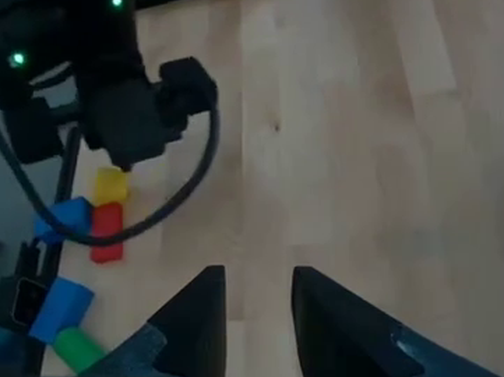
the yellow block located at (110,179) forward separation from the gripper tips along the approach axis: 39 centimetres
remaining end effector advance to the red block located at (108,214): 35 centimetres
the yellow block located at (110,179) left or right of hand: Left
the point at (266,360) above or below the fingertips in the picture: Below
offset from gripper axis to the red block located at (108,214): Left by 12 centimetres, down by 12 centimetres
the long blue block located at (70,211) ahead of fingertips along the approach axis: 34 centimetres
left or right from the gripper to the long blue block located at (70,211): Left
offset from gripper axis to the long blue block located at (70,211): Left by 16 centimetres, down by 11 centimetres
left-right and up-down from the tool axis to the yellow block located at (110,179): Left by 13 centimetres, down by 9 centimetres
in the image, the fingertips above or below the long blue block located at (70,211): Below
